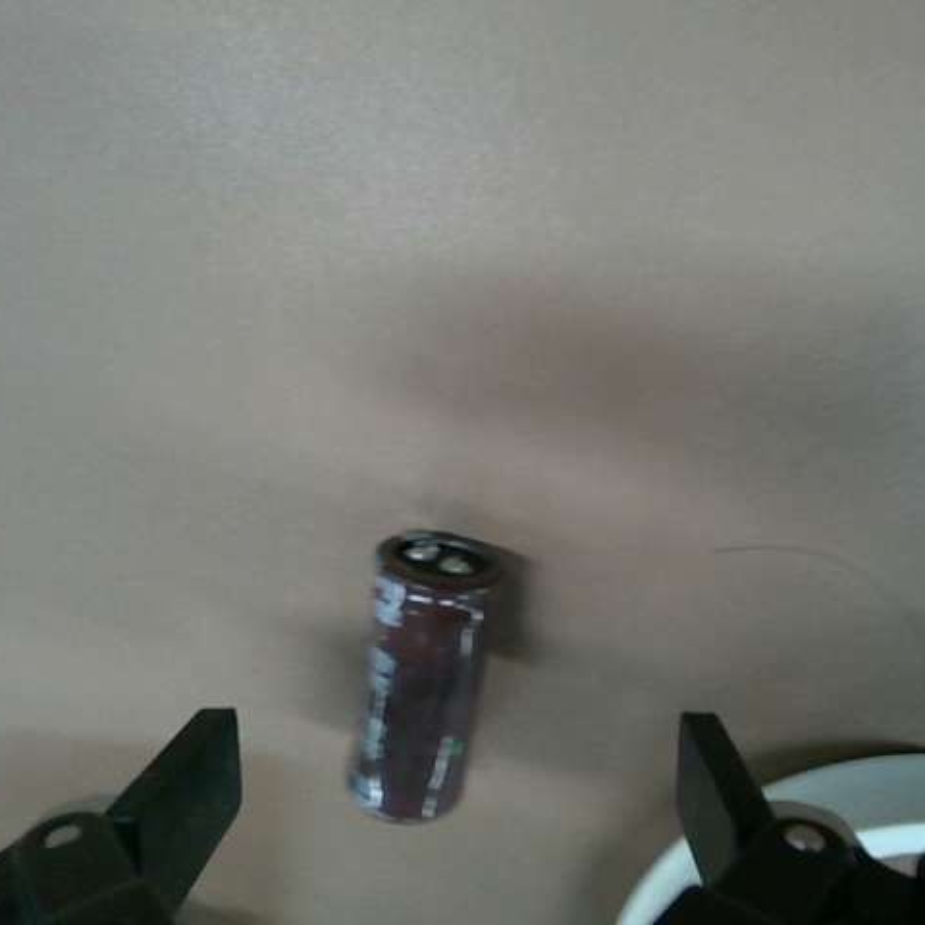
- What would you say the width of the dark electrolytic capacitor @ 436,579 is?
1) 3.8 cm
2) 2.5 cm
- 2) 2.5 cm
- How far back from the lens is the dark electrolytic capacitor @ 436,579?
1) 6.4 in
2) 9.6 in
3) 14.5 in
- 1) 6.4 in
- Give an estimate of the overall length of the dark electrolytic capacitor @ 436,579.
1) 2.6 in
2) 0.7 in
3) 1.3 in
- 1) 2.6 in
